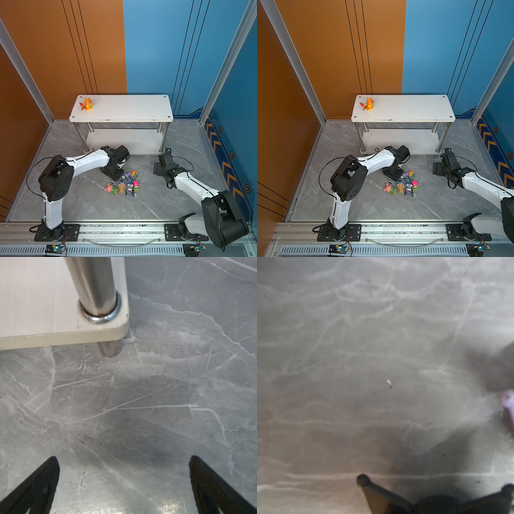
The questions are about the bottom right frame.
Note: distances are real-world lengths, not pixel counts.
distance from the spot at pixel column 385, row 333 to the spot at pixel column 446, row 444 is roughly 0.043 m
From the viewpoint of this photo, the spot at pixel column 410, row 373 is 0.082 m away.
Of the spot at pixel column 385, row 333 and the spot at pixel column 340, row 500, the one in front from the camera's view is the spot at pixel column 385, row 333.
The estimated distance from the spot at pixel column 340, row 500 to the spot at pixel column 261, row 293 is 0.078 m.
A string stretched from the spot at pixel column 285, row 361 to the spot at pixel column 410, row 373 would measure 0.042 m.
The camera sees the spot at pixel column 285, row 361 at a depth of 0.091 m.
